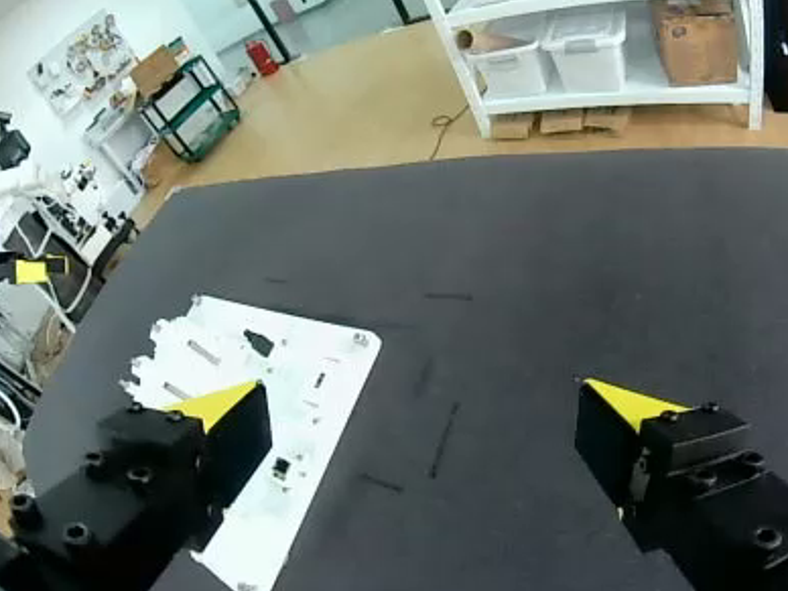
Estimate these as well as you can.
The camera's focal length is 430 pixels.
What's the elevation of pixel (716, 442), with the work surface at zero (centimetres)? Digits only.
19
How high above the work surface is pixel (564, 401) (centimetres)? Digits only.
0
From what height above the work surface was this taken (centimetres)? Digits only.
28
